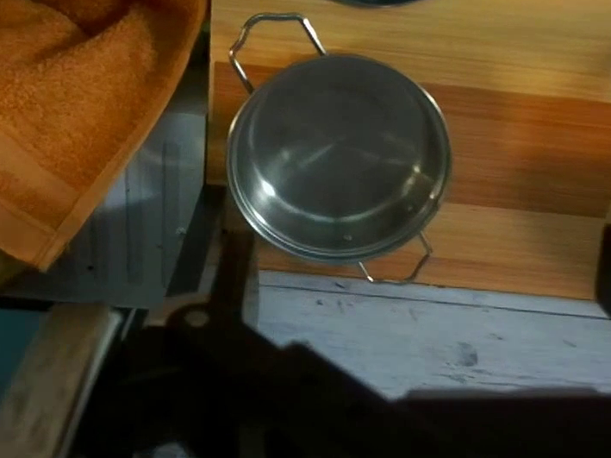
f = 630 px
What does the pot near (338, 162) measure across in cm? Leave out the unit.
10.2
